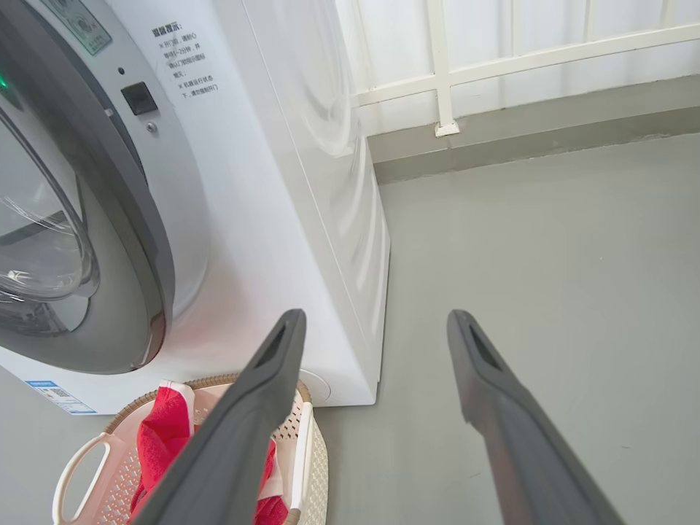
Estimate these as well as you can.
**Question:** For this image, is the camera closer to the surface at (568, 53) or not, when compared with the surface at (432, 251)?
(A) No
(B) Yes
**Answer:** (A)

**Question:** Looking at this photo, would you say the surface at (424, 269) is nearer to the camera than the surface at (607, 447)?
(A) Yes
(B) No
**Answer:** (B)

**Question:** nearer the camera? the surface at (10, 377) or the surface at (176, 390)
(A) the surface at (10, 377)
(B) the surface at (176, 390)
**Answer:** (B)

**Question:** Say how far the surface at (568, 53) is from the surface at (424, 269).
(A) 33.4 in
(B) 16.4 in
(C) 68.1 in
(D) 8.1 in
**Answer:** (A)

